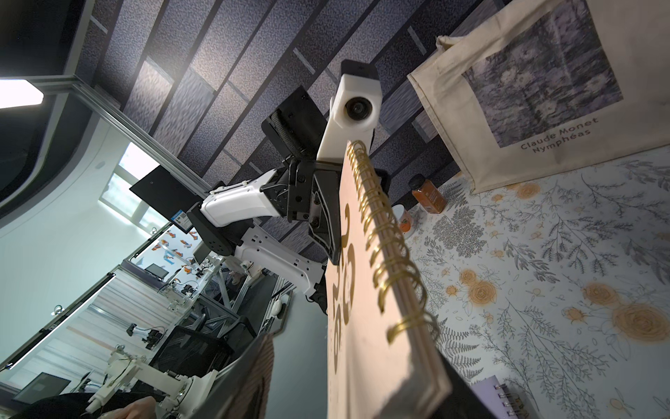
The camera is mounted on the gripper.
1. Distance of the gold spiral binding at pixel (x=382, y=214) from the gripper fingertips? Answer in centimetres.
About 5.2 cm
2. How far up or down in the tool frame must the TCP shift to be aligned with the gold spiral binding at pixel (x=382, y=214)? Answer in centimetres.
4.5 cm up
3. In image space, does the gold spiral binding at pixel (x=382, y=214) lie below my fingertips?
No
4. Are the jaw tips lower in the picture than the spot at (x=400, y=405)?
No
